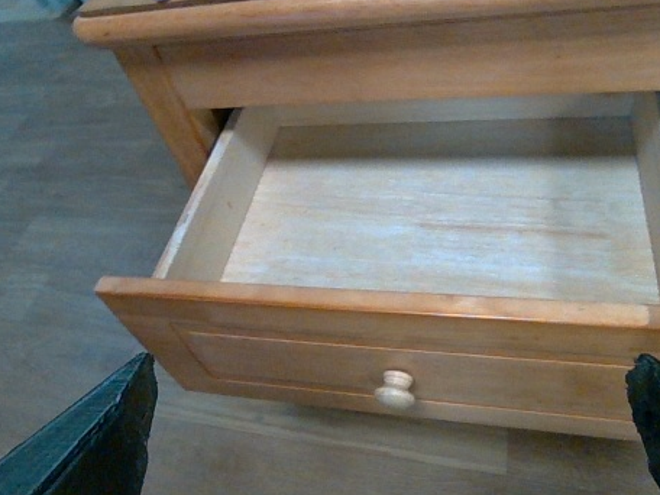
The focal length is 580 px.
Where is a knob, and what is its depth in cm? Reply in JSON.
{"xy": [395, 394], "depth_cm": 34.0}
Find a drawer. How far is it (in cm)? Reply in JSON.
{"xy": [495, 252], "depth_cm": 43.3}
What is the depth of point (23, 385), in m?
0.839
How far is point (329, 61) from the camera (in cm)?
39.8
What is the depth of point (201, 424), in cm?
72.9
